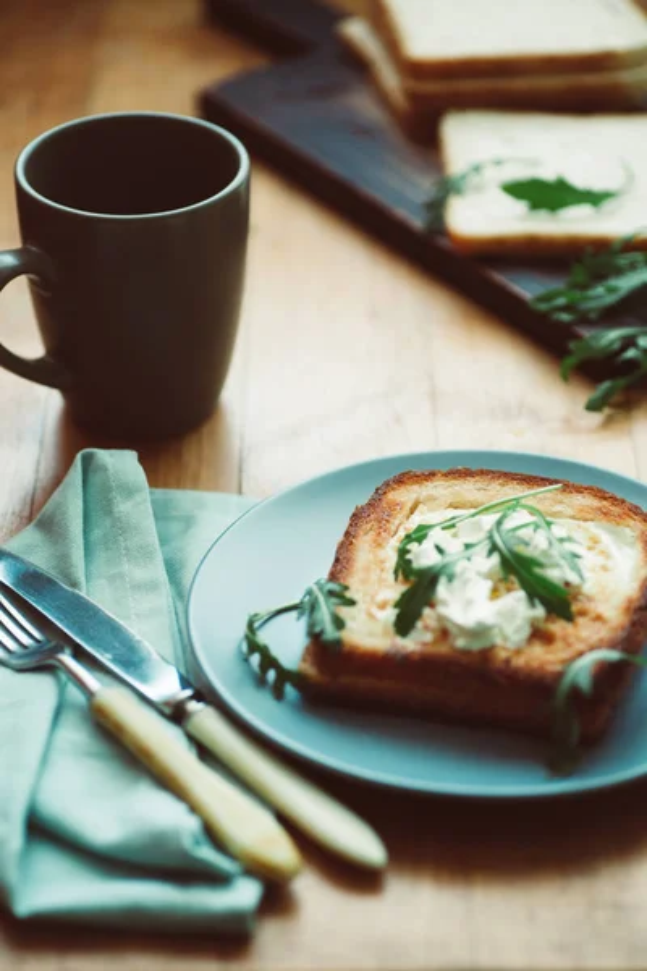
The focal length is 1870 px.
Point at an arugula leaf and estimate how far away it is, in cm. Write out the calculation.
Pixel: (492, 544)
Edges: (397, 578), (566, 544)
Size in the image = √((566 − 397)² + (578 − 544)²) = 172 px
Actual size ≈ 5.2 cm
Depth = focal length × actual size ÷ size in the image = 1870 × 5.2 ÷ 172 = 56.5 cm
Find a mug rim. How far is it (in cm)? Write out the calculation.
Pixel: (133, 216)
Edges: (15, 169), (248, 161)
Size in the image = √((248 − 15)² + (169 − 161)²) = 233 px
Actual size ≈ 8.6 cm
Depth = focal length × actual size ÷ size in the image = 1870 × 8.6 ÷ 233 = 69.0 cm
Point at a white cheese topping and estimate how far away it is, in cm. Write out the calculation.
Pixel: (500, 597)
Edges: (377, 604), (636, 552)
Size in the image = √((636 − 377)² + (604 − 552)²) = 264 px
Actual size ≈ 8.0 cm
Depth = focal length × actual size ÷ size in the image = 1870 × 8.0 ÷ 264 = 56.7 cm
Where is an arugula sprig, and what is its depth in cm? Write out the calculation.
Pixel: (515, 190)
Edges: (429, 196), (625, 190)
Size in the image = √((625 − 429)² + (196 − 190)²) = 196 px
Actual size ≈ 8.7 cm
Depth = focal length × actual size ÷ size in the image = 1870 × 8.7 ÷ 196 = 83.0 cm
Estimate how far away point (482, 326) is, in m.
0.822
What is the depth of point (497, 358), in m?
0.798
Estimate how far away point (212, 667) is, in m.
0.578
